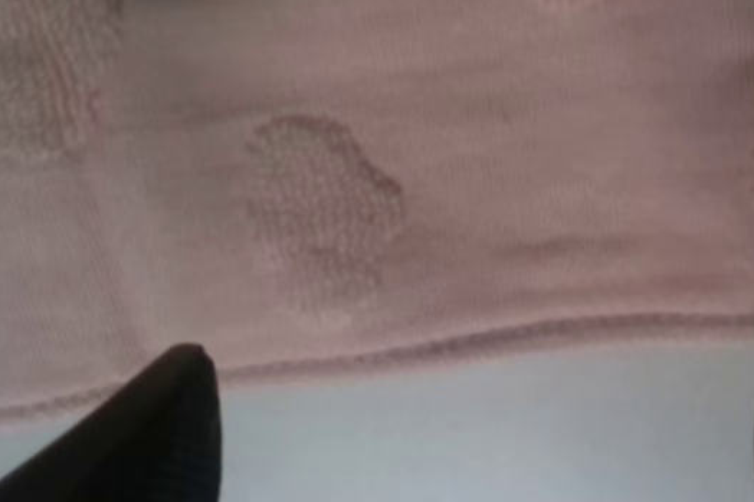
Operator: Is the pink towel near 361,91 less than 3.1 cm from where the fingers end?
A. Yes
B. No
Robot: B
